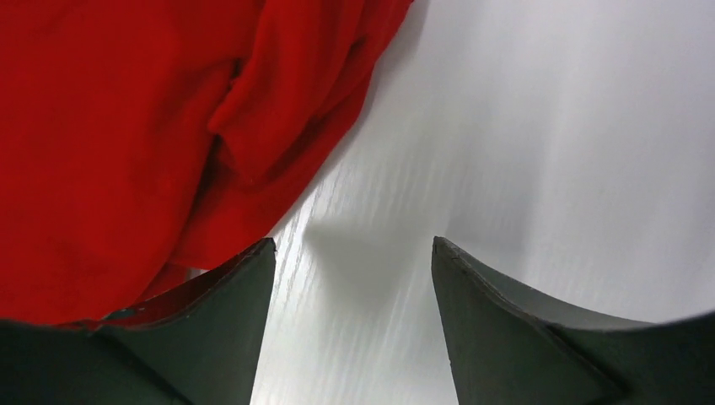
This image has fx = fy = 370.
The lateral shift required before the jaws line up with the red t-shirt at <142, 196> is 85 mm to the left.
